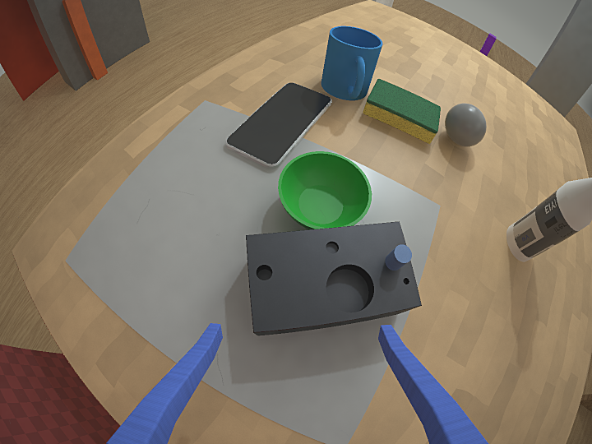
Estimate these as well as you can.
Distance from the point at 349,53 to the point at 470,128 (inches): 7.7 inches
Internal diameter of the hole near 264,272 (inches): 0.5 inches
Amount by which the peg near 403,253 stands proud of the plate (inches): 0.8 inches
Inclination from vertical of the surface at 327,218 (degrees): 89 degrees
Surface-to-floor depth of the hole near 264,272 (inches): 0.5 inches
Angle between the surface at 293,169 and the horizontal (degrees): 71 degrees
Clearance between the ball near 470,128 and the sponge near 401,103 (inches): 0.4 inches
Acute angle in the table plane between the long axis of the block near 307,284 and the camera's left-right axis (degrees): 7 degrees
